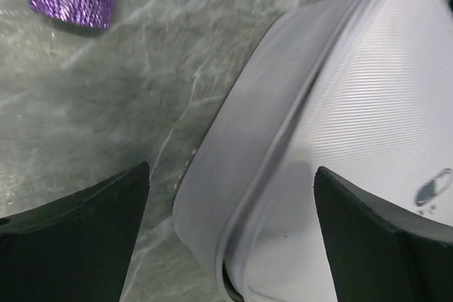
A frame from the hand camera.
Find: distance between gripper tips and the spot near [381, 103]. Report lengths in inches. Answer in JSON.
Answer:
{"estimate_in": 3.8}
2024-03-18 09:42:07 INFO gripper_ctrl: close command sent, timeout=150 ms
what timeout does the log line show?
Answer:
150 ms
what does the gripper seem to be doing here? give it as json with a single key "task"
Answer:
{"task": "reaching for or grasping a white fabric-like item"}
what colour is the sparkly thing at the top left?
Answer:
purple
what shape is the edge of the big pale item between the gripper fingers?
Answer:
it has a rounded, curved edge.
